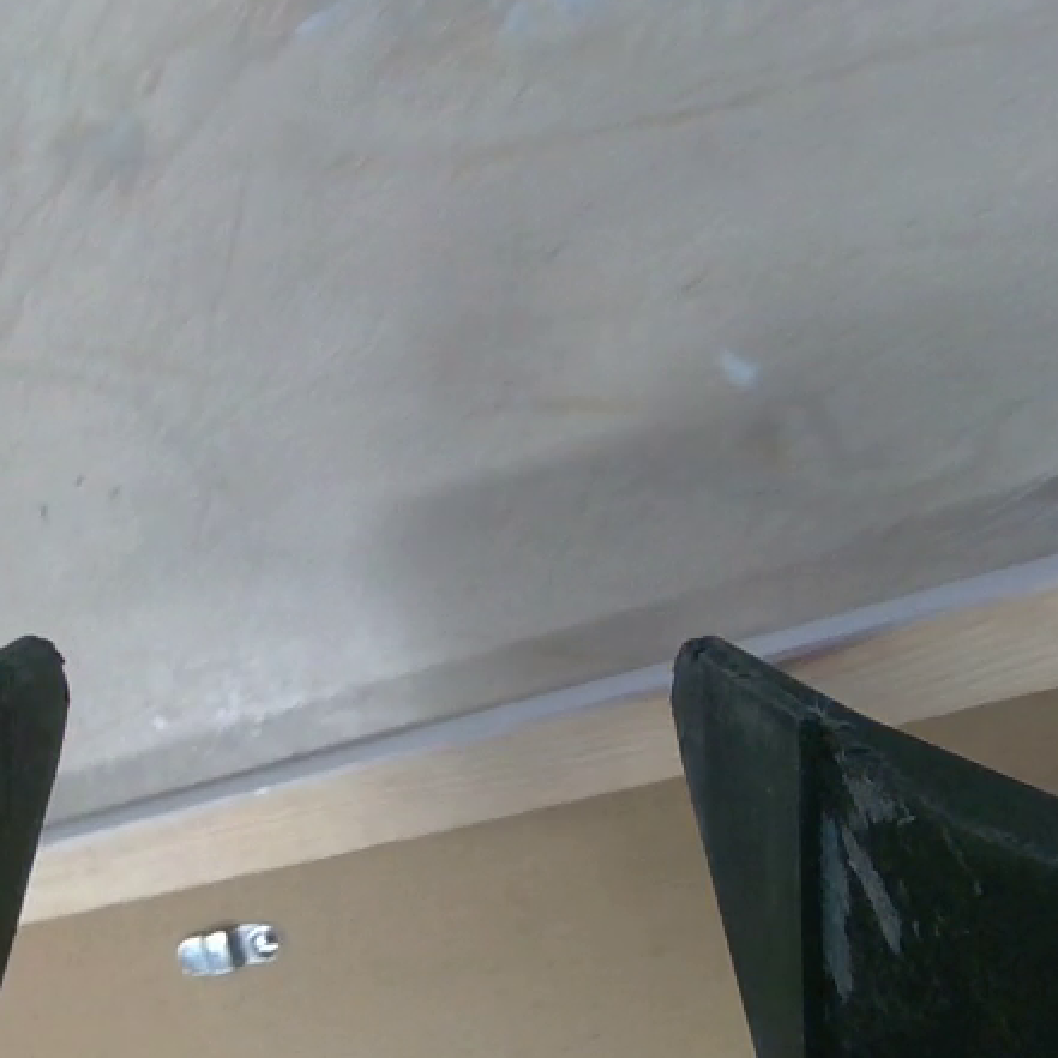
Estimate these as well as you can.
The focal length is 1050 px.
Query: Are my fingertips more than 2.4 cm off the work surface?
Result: Yes
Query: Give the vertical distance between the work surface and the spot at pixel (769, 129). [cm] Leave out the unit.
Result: 0.0
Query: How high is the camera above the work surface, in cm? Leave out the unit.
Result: 18.6
